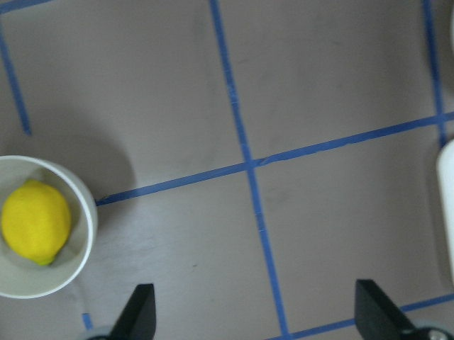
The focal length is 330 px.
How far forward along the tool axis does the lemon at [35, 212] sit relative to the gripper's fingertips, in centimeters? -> 19 centimeters
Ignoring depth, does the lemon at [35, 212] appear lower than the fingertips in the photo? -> no
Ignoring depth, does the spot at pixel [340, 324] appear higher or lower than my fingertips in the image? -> lower
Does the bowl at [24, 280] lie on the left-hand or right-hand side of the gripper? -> left
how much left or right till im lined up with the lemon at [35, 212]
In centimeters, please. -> left: 21 centimeters
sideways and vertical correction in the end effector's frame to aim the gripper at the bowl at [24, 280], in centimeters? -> left: 24 centimeters and down: 9 centimeters
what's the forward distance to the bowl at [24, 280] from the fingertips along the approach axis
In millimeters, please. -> 197 millimeters
